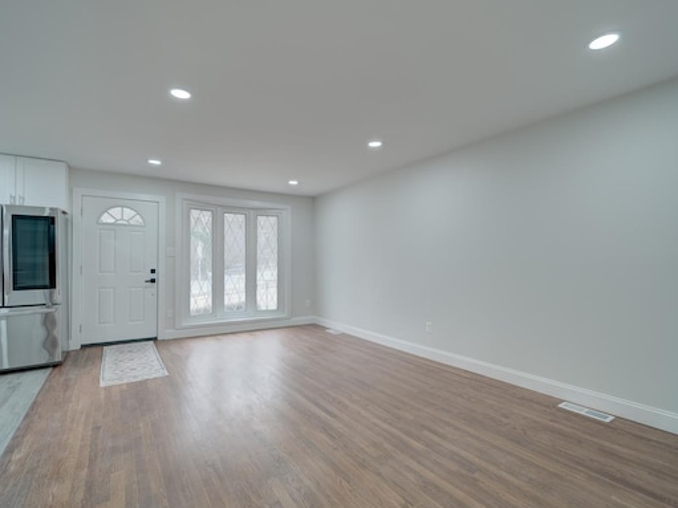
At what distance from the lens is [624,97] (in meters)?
2.69

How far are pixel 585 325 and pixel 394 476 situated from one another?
84.6 inches

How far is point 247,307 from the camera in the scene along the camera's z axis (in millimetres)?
6037

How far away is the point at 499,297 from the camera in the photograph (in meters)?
3.48

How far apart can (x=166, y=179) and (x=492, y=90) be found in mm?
4738

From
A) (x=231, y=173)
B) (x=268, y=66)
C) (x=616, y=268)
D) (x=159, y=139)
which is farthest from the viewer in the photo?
(x=231, y=173)

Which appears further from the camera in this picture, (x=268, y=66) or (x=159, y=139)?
(x=159, y=139)

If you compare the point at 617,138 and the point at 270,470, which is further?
the point at 617,138

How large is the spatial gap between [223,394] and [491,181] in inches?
137

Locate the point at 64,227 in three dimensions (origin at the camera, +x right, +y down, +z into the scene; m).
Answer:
(-3.57, -0.34, 4.27)

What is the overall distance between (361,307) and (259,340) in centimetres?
172

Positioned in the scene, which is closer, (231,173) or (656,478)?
(656,478)

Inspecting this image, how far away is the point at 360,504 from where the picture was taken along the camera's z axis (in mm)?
1684

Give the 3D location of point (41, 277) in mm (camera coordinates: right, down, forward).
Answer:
(-3588, 295, 3958)

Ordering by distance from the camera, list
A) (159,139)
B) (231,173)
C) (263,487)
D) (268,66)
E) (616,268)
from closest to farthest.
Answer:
(263,487) → (268,66) → (616,268) → (159,139) → (231,173)

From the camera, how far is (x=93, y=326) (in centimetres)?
470

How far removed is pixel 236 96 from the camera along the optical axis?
2659 millimetres

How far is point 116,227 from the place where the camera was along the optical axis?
490 centimetres

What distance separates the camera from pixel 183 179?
5266mm

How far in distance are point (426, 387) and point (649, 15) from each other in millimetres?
3101

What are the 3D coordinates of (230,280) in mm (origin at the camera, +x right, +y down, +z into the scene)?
(-1945, 484, 5878)

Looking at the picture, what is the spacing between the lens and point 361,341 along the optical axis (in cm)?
515

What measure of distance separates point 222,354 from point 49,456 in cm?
231
